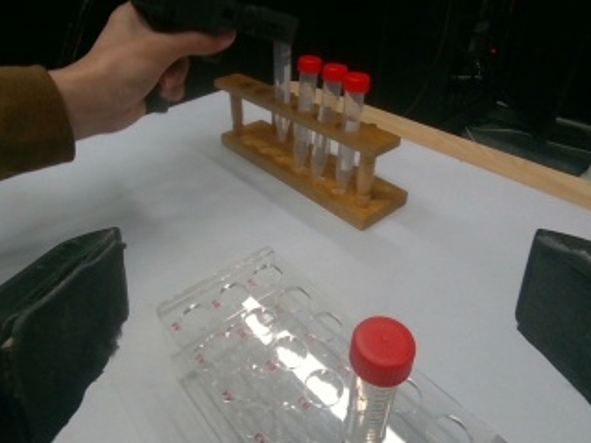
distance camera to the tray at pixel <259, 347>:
19.7 cm
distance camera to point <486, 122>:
200.7 cm
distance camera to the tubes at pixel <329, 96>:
36.3 cm
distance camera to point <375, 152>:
33.3 cm
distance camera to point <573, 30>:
141.1 cm
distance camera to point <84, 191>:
43.5 cm
